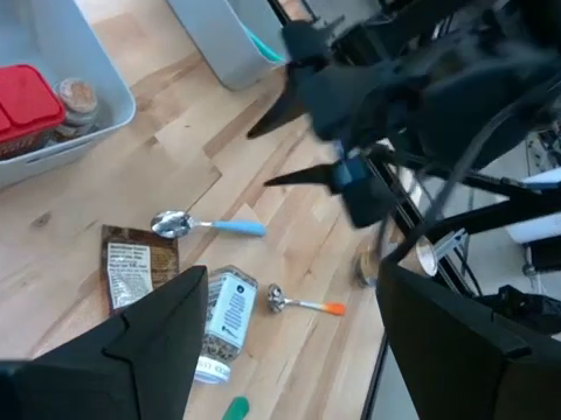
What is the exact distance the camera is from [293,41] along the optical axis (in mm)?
318

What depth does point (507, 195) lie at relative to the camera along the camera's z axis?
2.097ft

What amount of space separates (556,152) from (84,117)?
534.3cm

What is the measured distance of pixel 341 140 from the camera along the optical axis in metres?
0.27

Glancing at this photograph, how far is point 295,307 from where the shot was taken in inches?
19.16

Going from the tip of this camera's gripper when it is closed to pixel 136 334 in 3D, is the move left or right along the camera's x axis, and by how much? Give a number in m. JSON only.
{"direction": "left", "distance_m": 0.030}

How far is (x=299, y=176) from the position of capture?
35.2 centimetres

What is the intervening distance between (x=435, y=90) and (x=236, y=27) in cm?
31.5

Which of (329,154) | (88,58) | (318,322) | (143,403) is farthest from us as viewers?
(329,154)

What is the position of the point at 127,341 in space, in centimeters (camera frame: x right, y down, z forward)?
(-2.6, 2.2, 6.3)

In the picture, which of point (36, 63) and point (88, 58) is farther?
point (36, 63)

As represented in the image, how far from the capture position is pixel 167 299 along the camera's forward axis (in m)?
0.08

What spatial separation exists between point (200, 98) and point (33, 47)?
0.19 meters

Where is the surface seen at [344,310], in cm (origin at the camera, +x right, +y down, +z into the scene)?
(9.2, 14.7, 55.4)

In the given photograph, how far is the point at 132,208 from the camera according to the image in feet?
1.21

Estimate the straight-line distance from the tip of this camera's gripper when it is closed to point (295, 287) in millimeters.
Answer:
398

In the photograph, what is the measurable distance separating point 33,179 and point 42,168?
2.0 cm

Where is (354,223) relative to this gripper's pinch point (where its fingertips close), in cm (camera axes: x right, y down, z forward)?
(5.6, -0.9, 20.3)

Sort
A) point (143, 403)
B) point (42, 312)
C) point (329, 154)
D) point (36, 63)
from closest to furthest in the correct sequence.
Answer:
point (143, 403) → point (42, 312) → point (36, 63) → point (329, 154)

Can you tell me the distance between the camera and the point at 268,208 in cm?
51.0

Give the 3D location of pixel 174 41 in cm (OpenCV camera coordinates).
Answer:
(-13.7, -21.8, 48.2)

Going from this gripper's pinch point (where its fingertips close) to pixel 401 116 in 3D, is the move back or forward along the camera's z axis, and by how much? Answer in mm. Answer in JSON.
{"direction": "forward", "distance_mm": 179}

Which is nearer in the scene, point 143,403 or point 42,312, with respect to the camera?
point 143,403

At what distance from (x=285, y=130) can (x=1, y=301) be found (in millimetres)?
435

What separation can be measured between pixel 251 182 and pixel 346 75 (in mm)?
250

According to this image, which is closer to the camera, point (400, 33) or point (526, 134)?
point (526, 134)

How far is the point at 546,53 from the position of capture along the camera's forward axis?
0.26 meters
